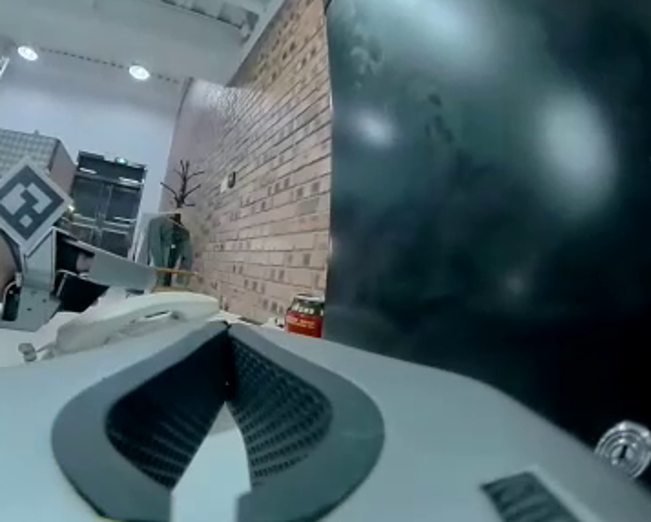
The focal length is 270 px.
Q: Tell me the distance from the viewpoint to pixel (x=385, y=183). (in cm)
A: 19.1 centimetres
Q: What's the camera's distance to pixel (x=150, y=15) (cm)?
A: 126.8 centimetres
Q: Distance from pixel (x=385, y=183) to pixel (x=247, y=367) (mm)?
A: 146 millimetres
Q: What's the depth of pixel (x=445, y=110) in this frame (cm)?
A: 14.7 centimetres
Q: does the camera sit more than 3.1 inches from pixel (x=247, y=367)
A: Yes
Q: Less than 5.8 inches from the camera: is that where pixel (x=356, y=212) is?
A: No
